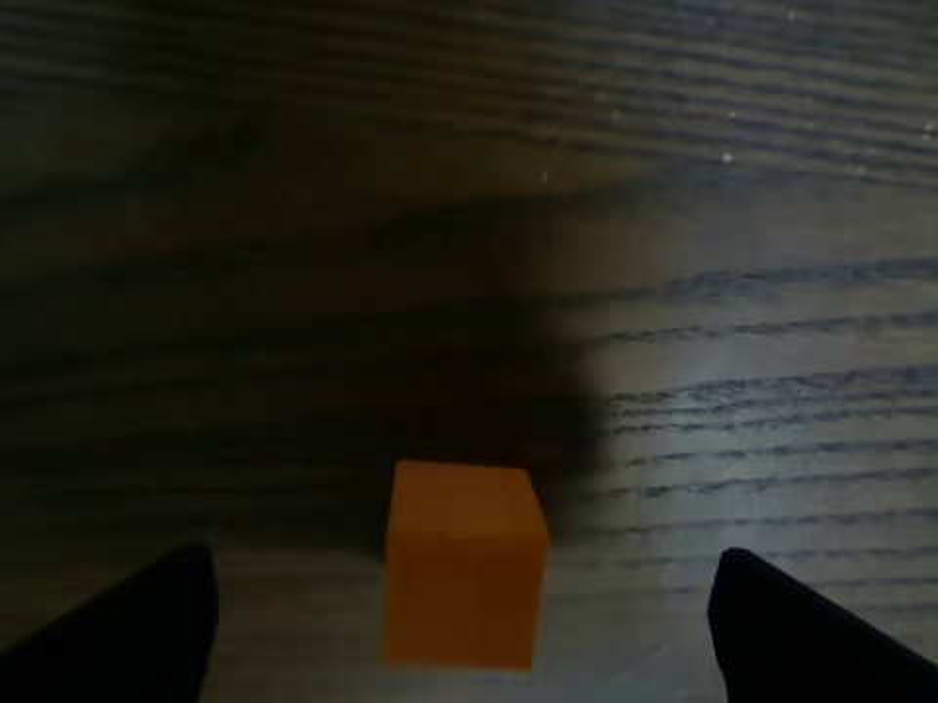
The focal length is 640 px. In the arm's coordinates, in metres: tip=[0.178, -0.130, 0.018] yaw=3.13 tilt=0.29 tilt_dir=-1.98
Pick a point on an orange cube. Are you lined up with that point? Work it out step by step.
Orange cube: pixel (466, 586)
Going straight down, the gripper lands at: (456, 585)
Gap right in the image ≈ 0.002 m
Gap up in the image ≈ 0.000 m
Image right, in the arm's axes = (cos(yaw), sin(yaw)) = (cos(3.13), sin(3.13)) = (-1.000, 0.012)
Image up, in the arm's axes = (-sin(yaw), cos(yaw)) = (-0.012, -1.000)
Move = gap right × image right + gap up × image up = 0.002 × (-1.000, 0.012) + 0.000 × (-0.012, -1.000) = (-0.002, 0.000) m
New position = tip + move = (0.178, -0.130) + (-0.002, 0.000) = (0.176, -0.130) m
Length of the move = √((-0.002)² + 0.000²) = 0.002 m
Lined up (within 0.02 m)? 0.002 < 0.02, so yes
